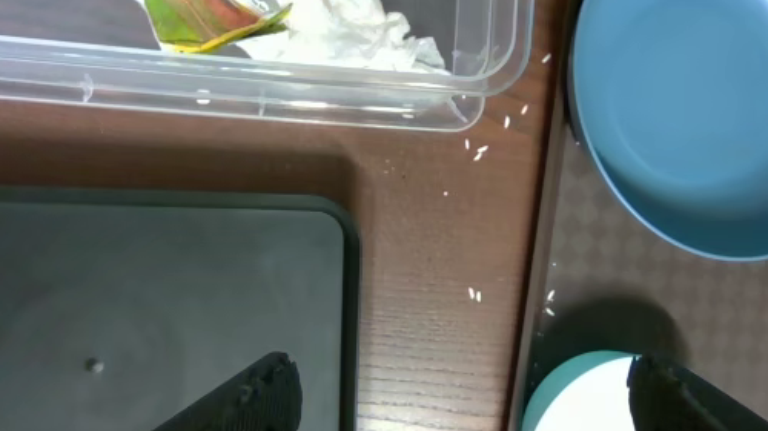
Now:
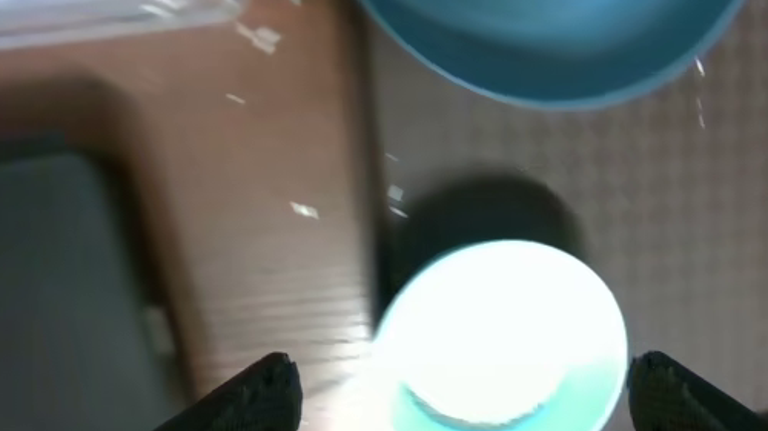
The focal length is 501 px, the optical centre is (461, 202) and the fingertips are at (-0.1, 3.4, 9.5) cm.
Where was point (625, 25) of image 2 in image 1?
[755, 198]
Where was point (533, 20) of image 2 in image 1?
[689, 181]
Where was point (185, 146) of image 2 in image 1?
[397, 222]
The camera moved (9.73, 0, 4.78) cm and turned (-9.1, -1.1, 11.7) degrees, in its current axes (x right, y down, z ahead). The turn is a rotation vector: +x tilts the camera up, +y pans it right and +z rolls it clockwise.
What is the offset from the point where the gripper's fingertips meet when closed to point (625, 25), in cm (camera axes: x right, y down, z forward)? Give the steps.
Match in image 1: (755, 198)
Lens distortion: small
Without the rotation = (755, 198) rotated by (9.1, 1.1, -11.7) degrees = (760, 54)
Disparity in x = 760 - 625 = 135 px
Pixels from centre = 760 - 461 = 299 px
Depth = (focal length * move right - pixels from centre * move ahead) / disparity = (501 * 9.73 - 299 * 4.78) / 135 = (4874.73 - 1429.22) / 135 = 3445.51 / 135 = 25.5 cm
Right of the camera = (x - centre x) * depth / focal length = (625 - 461) * 25.5 / 501 = 8.3 cm
Down from the camera = (y - centre y) * depth / focal length = (25 - 202) * 25.5 / 501 = -9.0 cm
From the fingertips = (right, down, depth) - fingertips = (8.3, -9.0, 25.5) - (-0.1, 3.4, 9.5) = (8.4, -12.4, 16.0) cm
If I closed now, would that point be between the fingertips? no
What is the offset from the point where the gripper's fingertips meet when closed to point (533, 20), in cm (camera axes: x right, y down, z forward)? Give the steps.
Match in image 1: (689, 181)
Lens distortion: small
Without the rotation = (689, 181) rotated by (9.1, 1.1, -11.7) degrees = (689, 51)
Disparity in x = 689 - 533 = 156 px
Pixels from centre = 689 - 461 = 228 px
Depth = (focal length * move right - pixels from centre * move ahead) / disparity = (501 * 9.73 - 228 * 4.78) / 156 = (4874.73 - 1089.84) / 156 = 3784.89 / 156 = 24.3 cm
Right of the camera = (x - centre x) * depth / focal length = (533 - 461) * 24.3 / 501 = 3.5 cm
Down from the camera = (y - centre y) * depth / focal length = (20 - 202) * 24.3 / 501 = -8.8 cm
From the fingertips = (right, down, depth) - fingertips = (3.5, -8.8, 24.3) - (-0.1, 3.4, 9.5) = (3.6, -12.2, 14.8) cm
If I closed now, would that point be between the fingertips? no
